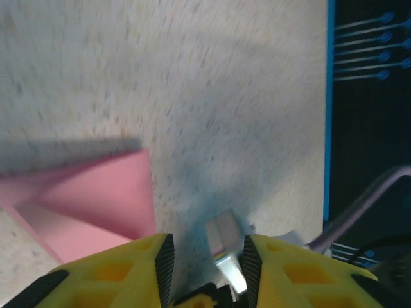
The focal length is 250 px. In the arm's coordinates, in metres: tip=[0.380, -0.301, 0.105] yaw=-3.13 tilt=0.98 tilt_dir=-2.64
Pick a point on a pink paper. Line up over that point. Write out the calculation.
Pink paper: pixel (90, 199)
Spot straight below the gripper: (90, 204)
Offset right in the picture ~ 0.000 m
Offset up in the picture ~ 0.003 m
Picture right, in the arm's axes = (cos(yaw), sin(yaw)) = (cos(-3.13), sin(-3.13)) = (-1.000, -0.012)
Picture up, in the arm's axes = (-sin(yaw), cos(yaw)) = (0.012, -1.000)
Move = offset right * picture right + offset up * picture up = 0.000 * (-1.000, -0.012) + 0.003 * (0.012, -1.000) = (0.000, -0.003) m
New position = tip + move = (0.380, -0.301) + (0.000, -0.003) = (0.380, -0.304) m
Length of the move = sqrt(0.000**2 + (-0.003)**2) = 0.003 m
Already lined up (within 0.02 m)? 0.003 < 0.02, so yes
